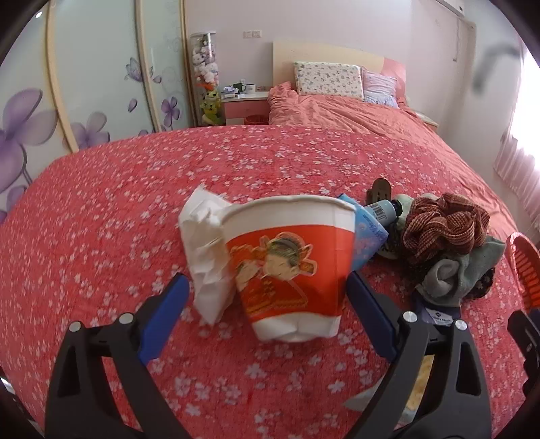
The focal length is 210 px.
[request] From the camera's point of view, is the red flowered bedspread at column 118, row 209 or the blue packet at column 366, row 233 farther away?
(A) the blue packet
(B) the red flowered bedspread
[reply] (B)
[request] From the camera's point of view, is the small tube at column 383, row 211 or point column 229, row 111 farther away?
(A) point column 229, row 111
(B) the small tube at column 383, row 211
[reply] (A)
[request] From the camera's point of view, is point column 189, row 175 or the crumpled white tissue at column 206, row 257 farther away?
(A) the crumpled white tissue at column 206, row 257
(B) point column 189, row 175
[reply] (B)
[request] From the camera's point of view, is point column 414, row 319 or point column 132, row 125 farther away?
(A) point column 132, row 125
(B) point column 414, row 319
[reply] (A)
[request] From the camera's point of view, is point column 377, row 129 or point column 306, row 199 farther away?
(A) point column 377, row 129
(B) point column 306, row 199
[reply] (A)
